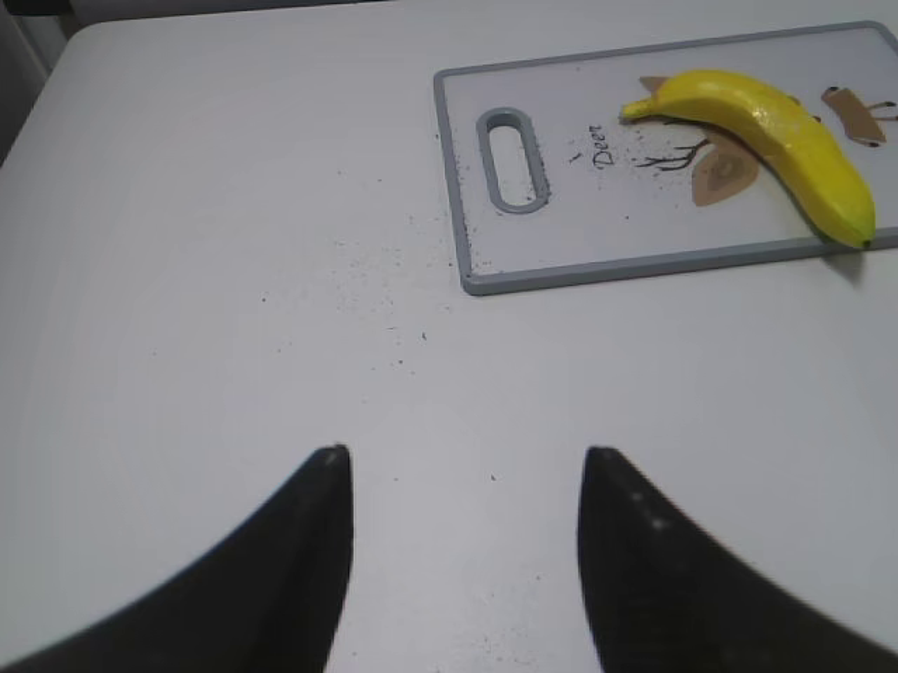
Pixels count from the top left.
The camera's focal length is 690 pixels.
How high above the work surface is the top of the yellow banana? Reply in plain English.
Its top is 1.5 inches up.

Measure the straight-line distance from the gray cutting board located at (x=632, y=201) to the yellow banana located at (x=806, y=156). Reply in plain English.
About 4.1 inches, straight-line.

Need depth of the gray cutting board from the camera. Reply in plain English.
It's 18.0 inches away.

